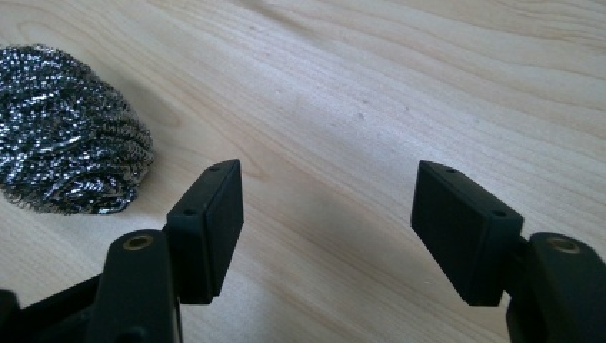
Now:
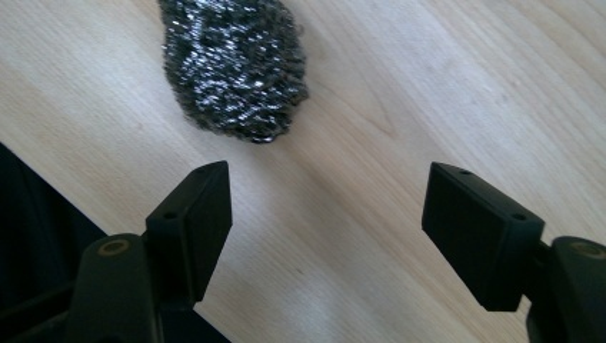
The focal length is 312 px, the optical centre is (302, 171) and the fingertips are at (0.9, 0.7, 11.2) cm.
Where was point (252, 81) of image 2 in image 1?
[52, 142]
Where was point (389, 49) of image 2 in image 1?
[237, 101]
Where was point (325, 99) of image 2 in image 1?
[188, 160]
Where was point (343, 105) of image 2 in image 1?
[207, 161]
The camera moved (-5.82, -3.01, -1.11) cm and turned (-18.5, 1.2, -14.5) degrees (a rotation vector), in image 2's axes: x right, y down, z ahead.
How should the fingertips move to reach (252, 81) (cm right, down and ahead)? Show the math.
In image 1: (52, 142)
Lens distortion: small
Without the rotation = (52, 142) rotated by (18.5, -1.2, 14.5) degrees = (39, -43)
Shift in x = 39 - 252 = -213 px
Pixels from centre = 39 - 302 = -263 px
Depth = (focal length · move right - pixels from centre · move ahead) / shift = (312 · (-5.82) - (-263) · (-1.11)) / (-213) = (-1815.84 - 291.93) / (-213) = -2107.77 / (-213) = 9.9 cm
Right of the camera = (x - centre x) · depth / focal length = (252 - 302) · 9.9 / 312 = -1.6 cm
Down from the camera = (y - centre y) · depth / focal length = (81 - 171) · 9.9 / 312 = -2.9 cm
Offset = (right, down, depth) - fingertips = (-1.6, -2.9, 9.9) - (0.9, 0.7, 11.2) = (-2.5, -3.6, -1.3) cm
Between the fingers? no
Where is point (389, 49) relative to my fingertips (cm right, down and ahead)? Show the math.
In image 1: (237, 101)
Lens distortion: small
Without the rotation = (237, 101) rotated by (18.5, -1.2, 14.5) degrees = (257, -35)
Shift in x = 257 - 389 = -132 px
Pixels from centre = 257 - 302 = -45 px
Depth = (focal length · move right - pixels from centre · move ahead) / shift = (312 · (-5.82) - (-45) · (-1.11)) / (-132) = (-1815.84 - 49.95) / (-132) = -1865.79 / (-132) = 14.1 cm
Right of the camera = (x - centre x) · depth / focal length = (389 - 302) · 14.1 / 312 = 3.9 cm
Down from the camera = (y - centre y) · depth / focal length = (49 - 171) · 14.1 / 312 = -5.5 cm
Offset = (right, down, depth) - fingertips = (3.9, -5.5, 14.1) - (0.9, 0.7, 11.2) = (3.0, -6.2, 2.9) cm
Between the fingers? no
